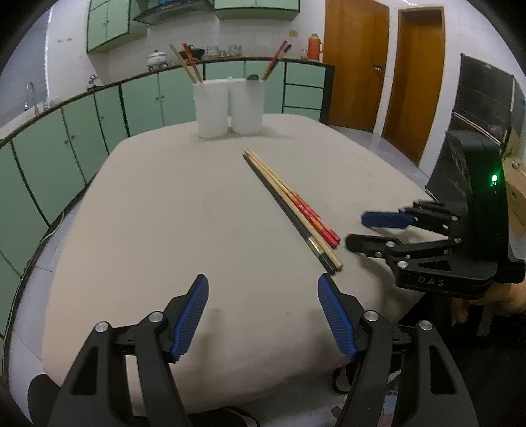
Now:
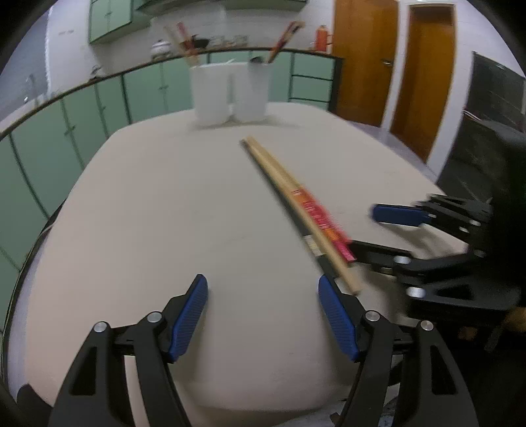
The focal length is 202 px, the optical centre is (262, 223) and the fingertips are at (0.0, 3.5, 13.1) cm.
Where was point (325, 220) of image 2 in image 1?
[320, 222]
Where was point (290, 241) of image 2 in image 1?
[289, 242]
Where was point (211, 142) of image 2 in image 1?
[213, 153]
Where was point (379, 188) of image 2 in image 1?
[367, 192]
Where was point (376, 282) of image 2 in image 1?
[370, 269]
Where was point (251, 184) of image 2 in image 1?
[252, 191]
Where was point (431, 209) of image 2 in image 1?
[415, 213]
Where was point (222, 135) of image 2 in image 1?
[221, 146]
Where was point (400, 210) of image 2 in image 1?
[388, 215]
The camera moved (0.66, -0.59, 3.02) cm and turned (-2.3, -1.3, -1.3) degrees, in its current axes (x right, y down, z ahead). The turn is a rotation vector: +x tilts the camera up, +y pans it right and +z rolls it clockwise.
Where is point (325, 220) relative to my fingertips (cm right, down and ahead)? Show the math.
Same point in image 1: (320, 222)
Lens distortion: small
With the camera's turn undone = (320, 222) rotated by (2.3, 1.3, 1.3) degrees = (325, 215)
Shift in y = 215 - 220 = -5 px, too small to triangulate
Depth ≈ 16.9 cm
Right of the camera ≈ 5.5 cm
Down from the camera ≈ -0.3 cm
Offset = (right, down, depth) - fingertips = (5.5, -0.3, 16.9) - (0.0, 3.5, 13.1) = (5.5, -3.8, 3.8) cm
Between the fingers? no
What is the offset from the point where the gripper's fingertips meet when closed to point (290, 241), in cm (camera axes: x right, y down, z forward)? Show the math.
Same point in image 1: (289, 242)
Lens distortion: small
With the camera's turn undone = (289, 242) rotated by (2.3, 1.3, 1.3) degrees = (293, 235)
Shift in y = 235 - 241 = -6 px, too small to triangulate
Depth ≈ 15.7 cm
Right of the camera = (x - centre x) * depth / focal length = (290 - 262) * 15.7 / 202 = 2.2 cm
Down from the camera = (y - centre y) * depth / focal length = (241 - 223) * 15.7 / 202 = 1.4 cm
Offset = (right, down, depth) - fingertips = (2.2, 1.4, 15.7) - (0.0, 3.5, 13.1) = (2.2, -2.1, 2.6) cm
Between the fingers? no
